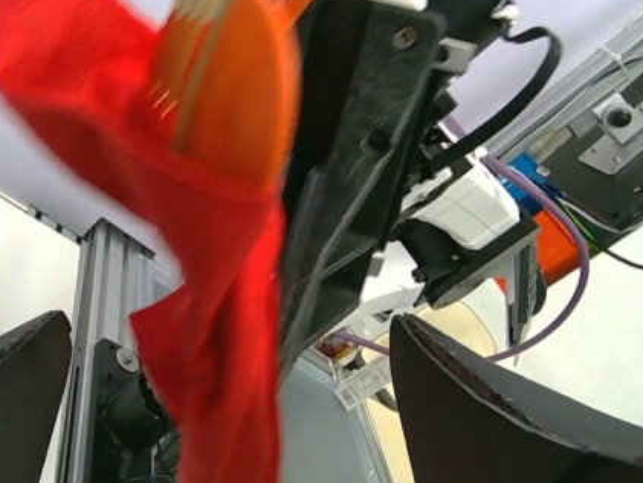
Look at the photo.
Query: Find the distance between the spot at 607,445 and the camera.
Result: Close to 74 mm.
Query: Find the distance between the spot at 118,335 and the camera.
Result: Close to 639 mm.
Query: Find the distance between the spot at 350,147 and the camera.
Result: Close to 181 mm.
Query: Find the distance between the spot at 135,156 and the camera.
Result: Close to 93 mm.
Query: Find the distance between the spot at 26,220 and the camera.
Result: Close to 647 mm.
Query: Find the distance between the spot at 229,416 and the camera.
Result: Close to 125 mm.
